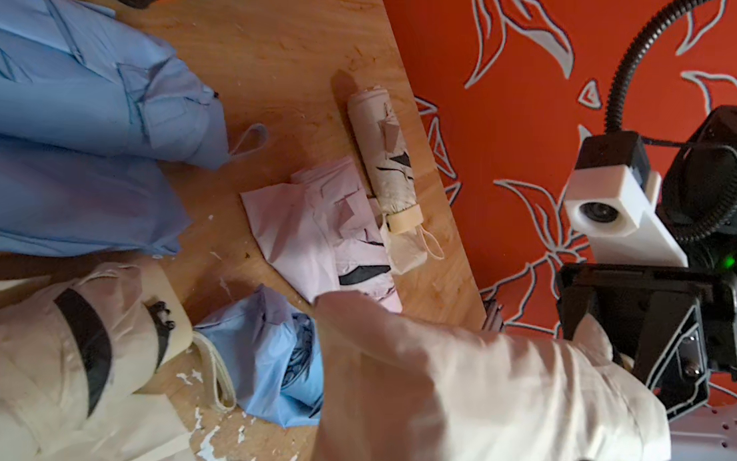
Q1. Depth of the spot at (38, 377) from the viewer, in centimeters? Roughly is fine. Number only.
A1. 19

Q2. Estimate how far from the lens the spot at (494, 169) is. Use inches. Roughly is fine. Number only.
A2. 31

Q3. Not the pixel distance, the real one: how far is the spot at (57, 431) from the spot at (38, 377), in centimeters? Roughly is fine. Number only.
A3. 2

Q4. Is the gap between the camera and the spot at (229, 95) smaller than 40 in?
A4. Yes.

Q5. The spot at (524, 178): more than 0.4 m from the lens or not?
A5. Yes.

